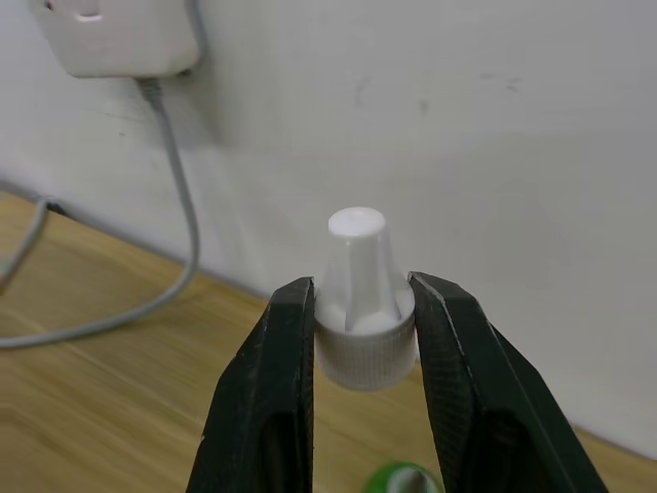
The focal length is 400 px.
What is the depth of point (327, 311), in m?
0.092
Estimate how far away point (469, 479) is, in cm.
6.6
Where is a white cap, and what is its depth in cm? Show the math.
Location: (365, 302)
Edge pixels: (365, 207), (365, 389)
Apparent size = 389 - 207 = 182 px
Real size ≈ 4.3 cm
Distance from the camera = focal length × real size / apparent size = 400 × 4.3 / 182 = 9.5 cm
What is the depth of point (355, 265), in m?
0.085
